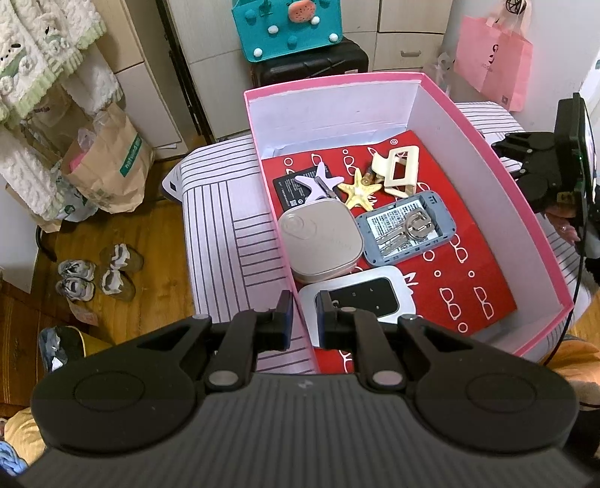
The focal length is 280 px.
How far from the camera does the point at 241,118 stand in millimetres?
1045

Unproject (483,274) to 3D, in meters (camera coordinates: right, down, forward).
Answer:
(0.177, 0.041, 0.232)

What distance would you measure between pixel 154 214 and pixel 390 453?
127.1 cm

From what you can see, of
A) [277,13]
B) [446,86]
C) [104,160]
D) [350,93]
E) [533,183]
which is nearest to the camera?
[533,183]

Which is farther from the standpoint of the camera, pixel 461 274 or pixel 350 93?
pixel 350 93

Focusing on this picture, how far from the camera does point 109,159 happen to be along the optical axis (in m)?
0.759

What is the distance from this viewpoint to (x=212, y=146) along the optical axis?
35.7cm

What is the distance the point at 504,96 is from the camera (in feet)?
2.125

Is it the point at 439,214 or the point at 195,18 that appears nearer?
the point at 439,214

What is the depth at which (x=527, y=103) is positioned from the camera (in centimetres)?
62.0

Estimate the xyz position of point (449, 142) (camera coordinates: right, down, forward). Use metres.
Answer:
(0.158, -0.098, 0.264)

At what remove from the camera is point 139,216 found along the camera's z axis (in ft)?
3.639

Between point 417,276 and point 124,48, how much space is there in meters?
1.137

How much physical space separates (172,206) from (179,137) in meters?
0.321

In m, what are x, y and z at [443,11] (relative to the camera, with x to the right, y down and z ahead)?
(0.573, -0.908, 0.764)

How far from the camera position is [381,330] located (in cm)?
8.4

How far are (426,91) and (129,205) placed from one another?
1007 mm

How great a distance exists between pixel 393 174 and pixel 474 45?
0.867m

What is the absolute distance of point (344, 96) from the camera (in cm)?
27.6

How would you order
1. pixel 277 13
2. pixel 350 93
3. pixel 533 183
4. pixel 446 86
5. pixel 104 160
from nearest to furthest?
pixel 533 183
pixel 350 93
pixel 277 13
pixel 104 160
pixel 446 86

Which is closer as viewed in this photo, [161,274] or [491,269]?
[491,269]

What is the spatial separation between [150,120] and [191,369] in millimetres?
1250

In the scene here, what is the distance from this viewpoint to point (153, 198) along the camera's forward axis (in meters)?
1.101
